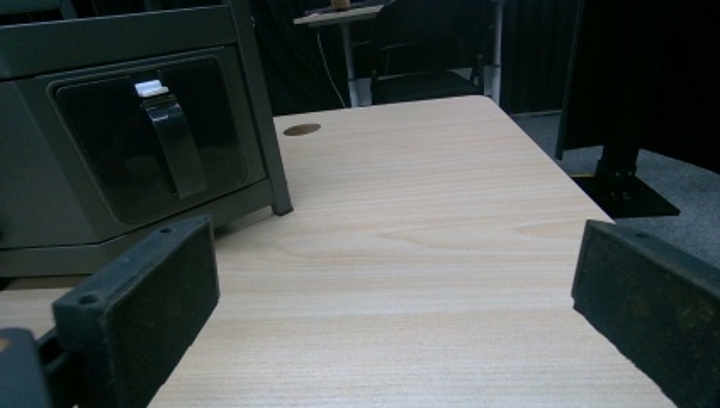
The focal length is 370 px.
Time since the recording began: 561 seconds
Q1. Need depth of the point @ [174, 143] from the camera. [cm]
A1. 27.4 cm

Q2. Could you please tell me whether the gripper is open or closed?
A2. It is open.

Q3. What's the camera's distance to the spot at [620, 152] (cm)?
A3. 125.0 cm

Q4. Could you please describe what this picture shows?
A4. A gripper's two dark jaws are held over a light wood-grain table, with a dark appliance-like box with a handled front on the left and a chair and another table in the background.

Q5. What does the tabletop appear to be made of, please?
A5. Wood or wood-effect laminate.

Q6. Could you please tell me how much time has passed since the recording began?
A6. 561 seconds.

